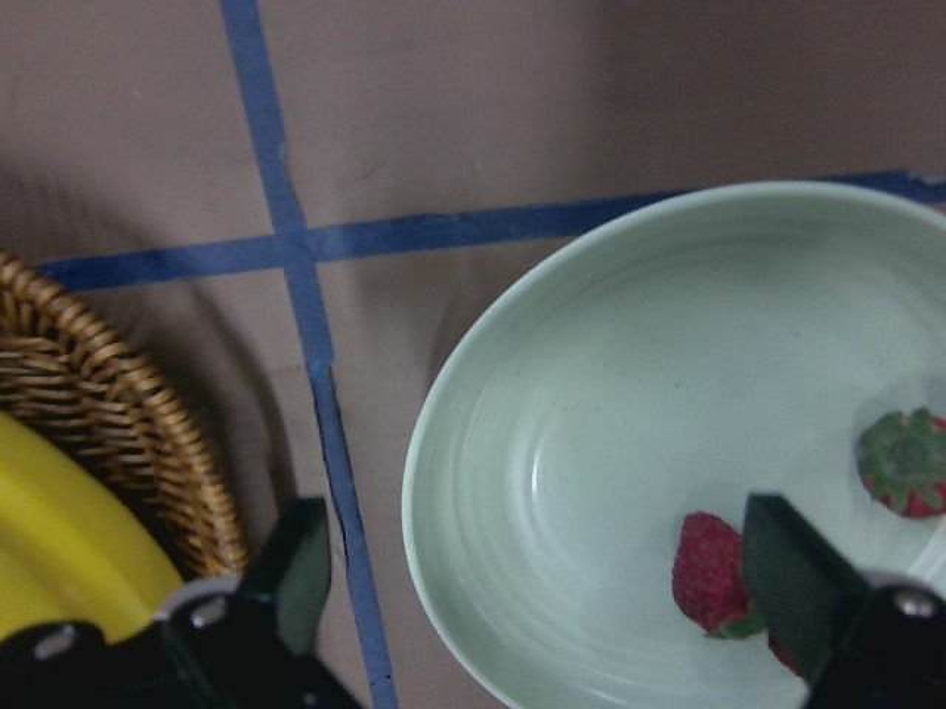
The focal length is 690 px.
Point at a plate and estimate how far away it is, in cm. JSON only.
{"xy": [698, 358], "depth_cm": 20.2}
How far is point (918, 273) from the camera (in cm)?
18.1
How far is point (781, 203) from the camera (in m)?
0.171
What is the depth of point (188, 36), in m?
0.181
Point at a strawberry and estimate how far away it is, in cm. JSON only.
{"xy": [902, 451], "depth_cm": 20.6}
